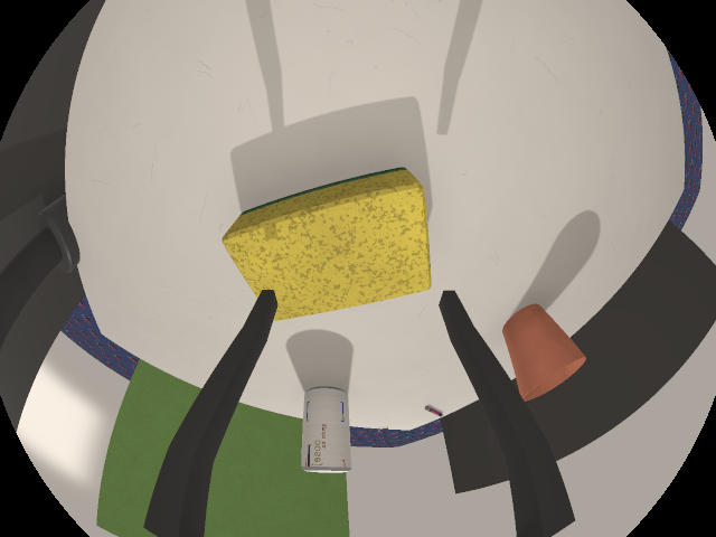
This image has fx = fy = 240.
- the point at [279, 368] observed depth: 10.6 inches.
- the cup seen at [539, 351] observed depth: 7.1 inches.
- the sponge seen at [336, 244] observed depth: 4.8 inches.
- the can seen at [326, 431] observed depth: 9.8 inches.
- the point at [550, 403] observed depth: 14.8 inches.
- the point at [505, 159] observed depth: 5.0 inches.
